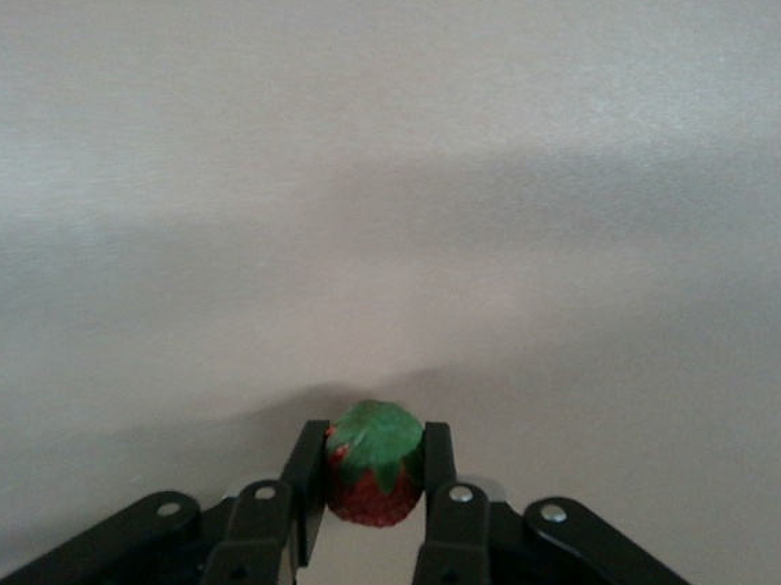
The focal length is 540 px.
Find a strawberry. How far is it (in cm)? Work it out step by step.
Position in the image: (373, 464)
Edges: (374, 401), (374, 526)
Apparent size = 526 - 401 = 125 px
Real size ≈ 3.3 cm
Distance from the camera = focal length * real size / apparent size = 540 * 3.3 / 125 = 14.3 cm
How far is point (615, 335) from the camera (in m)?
0.184
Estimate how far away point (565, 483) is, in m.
0.191
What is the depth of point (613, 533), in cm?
10.4
